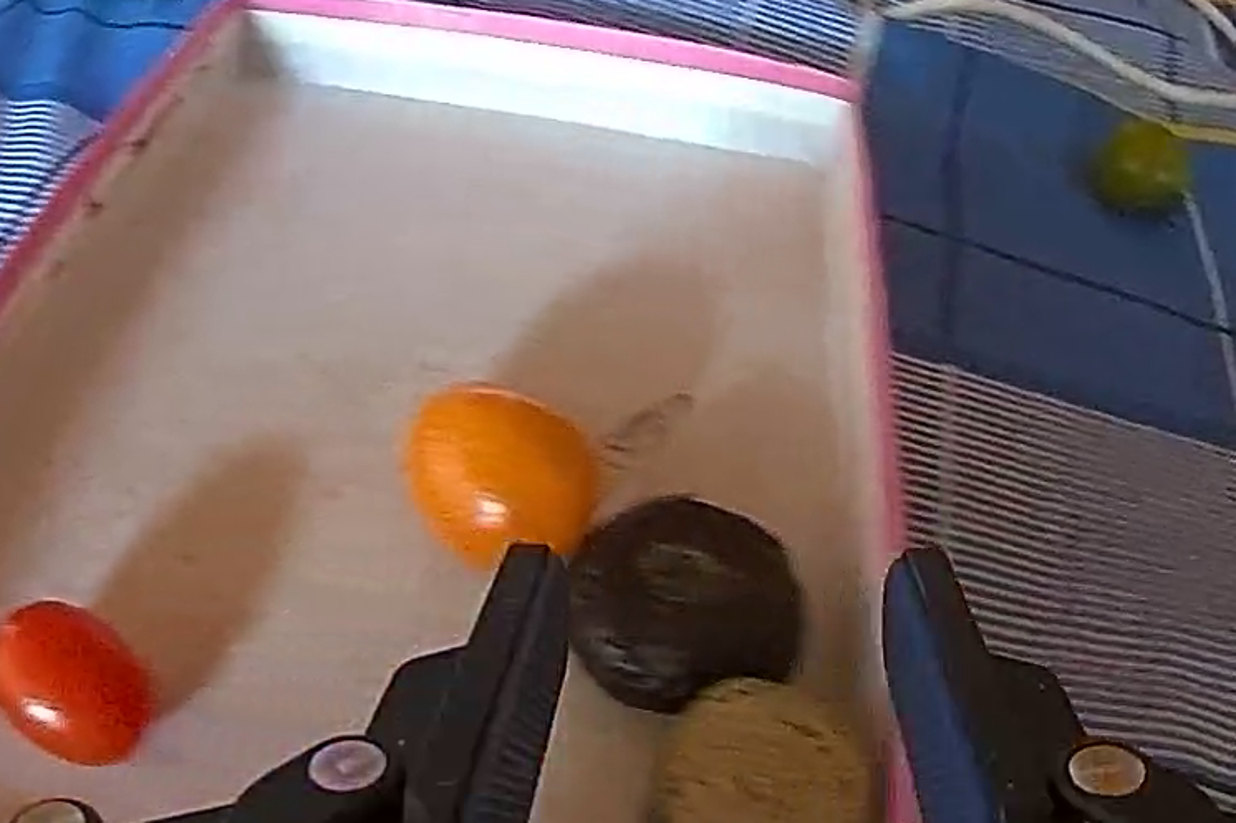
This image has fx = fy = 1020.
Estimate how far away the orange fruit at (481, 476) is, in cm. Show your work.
True span ≈ 3.6 cm
Opposite edges: (405, 476), (605, 476)
Span in the image = 605 − 405 = 200 px
Distance from the camera = focal length × true span / span in the image = 1020 × 3.6 / 200 = 18.4 cm
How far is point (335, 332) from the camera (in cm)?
22.3
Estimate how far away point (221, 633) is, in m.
0.166
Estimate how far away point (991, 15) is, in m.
0.343
